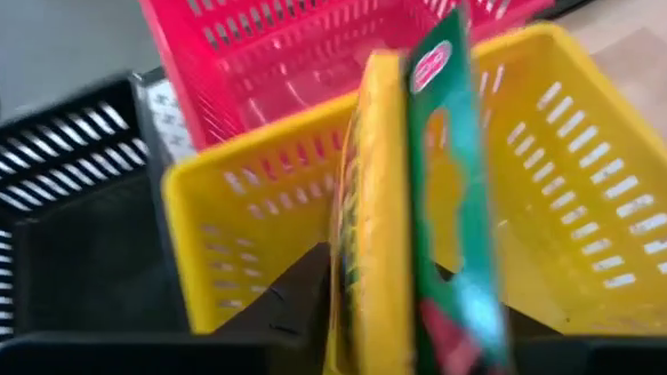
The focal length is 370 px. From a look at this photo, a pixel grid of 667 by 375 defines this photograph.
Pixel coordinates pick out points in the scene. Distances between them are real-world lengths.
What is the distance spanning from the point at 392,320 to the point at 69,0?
2373mm

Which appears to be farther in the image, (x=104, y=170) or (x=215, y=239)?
(x=104, y=170)

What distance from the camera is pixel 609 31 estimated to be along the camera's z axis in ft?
1.214

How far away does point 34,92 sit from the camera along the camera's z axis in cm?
156.5

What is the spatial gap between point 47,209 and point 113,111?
0.267 feet

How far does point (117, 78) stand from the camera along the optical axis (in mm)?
165

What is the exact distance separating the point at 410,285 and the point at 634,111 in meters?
0.120

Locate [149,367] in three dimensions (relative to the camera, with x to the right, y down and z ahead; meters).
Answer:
(-0.018, 0.017, 0.035)

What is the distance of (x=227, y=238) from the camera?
14.3 centimetres

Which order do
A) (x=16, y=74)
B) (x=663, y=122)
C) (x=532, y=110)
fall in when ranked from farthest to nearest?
1. (x=16, y=74)
2. (x=663, y=122)
3. (x=532, y=110)

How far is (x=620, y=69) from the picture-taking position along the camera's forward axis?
351 mm

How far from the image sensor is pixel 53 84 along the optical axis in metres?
1.571

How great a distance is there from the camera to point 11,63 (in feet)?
5.424

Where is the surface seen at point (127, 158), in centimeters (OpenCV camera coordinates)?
(-11.1, -1.6, 19.7)

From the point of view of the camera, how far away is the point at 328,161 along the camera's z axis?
0.146 m

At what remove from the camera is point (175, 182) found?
11.9 cm

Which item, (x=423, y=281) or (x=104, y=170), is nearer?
(x=423, y=281)

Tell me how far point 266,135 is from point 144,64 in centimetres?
171.1

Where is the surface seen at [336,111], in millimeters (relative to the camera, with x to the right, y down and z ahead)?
(1, -26, 127)

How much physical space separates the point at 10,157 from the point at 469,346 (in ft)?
0.705

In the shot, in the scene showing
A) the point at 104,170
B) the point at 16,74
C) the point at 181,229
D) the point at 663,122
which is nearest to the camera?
the point at 181,229

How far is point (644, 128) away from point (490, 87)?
0.175 feet

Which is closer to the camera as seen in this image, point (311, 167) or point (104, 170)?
point (311, 167)
